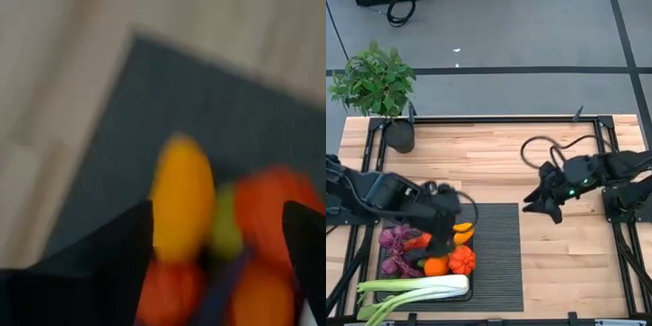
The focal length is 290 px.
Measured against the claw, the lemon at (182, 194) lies left.
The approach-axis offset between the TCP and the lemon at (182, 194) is 0.113 meters.
